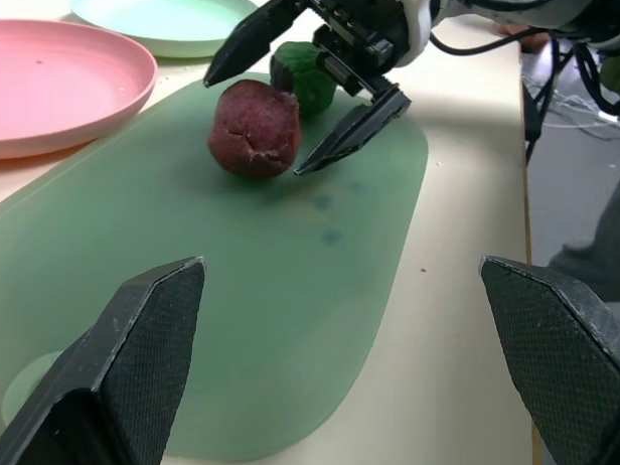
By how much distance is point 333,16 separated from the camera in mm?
231

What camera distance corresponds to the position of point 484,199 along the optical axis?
269 millimetres

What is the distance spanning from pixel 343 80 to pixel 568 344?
21.1 centimetres

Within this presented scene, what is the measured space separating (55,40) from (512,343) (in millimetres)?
430

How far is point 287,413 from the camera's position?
15.1 cm

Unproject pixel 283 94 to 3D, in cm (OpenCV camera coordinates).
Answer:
(-1.6, -8.4, 24.0)

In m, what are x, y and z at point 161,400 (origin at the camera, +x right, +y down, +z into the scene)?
(-0.027, 0.031, 0.072)

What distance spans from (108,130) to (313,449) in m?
0.24

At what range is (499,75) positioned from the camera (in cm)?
44.5

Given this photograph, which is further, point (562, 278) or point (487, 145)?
point (487, 145)

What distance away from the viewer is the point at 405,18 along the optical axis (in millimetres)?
224

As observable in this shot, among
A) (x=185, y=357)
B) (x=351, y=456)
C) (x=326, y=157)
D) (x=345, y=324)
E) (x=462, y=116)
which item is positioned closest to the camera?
(x=185, y=357)

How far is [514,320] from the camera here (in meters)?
0.09

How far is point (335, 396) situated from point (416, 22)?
0.667 feet

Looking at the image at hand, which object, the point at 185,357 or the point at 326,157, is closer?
the point at 185,357

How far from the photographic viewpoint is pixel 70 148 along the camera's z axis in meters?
0.26

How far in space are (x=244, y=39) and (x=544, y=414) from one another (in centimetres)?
24.7

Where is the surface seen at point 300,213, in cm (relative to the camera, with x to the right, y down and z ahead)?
(-0.6, -1.1, 23.6)

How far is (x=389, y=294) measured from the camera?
0.662 ft

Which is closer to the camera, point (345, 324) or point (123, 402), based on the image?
point (123, 402)

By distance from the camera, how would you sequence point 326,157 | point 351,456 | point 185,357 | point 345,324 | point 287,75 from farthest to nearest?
point 287,75 > point 326,157 > point 345,324 > point 351,456 > point 185,357

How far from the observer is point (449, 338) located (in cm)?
18.6

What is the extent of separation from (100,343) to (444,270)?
0.19 metres
